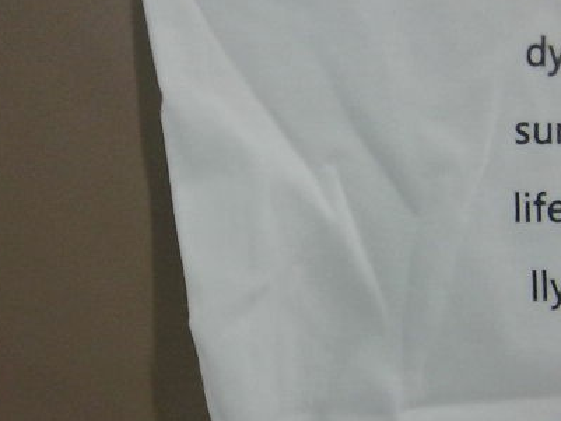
the depth at pixel 73,125? Roughly is fine. Answer: around 171 millimetres
what depth is pixel 253,209 at
Roughly is fine. Answer: around 178 millimetres
camera to pixel 73,403 distance pls
Roughly is fine. Answer: around 170 millimetres
Depth of pixel 558,291 from the viewer? Roughly is fine. Answer: around 196 millimetres
How far away does pixel 493,80 sit from the point where this was shot? Roughly is fine. Answer: around 193 millimetres
camera to pixel 132,260 distance pls
Roughly is fine. Answer: around 173 millimetres
Give me the depth of pixel 391,137. Roughly is fine. Answer: around 187 millimetres
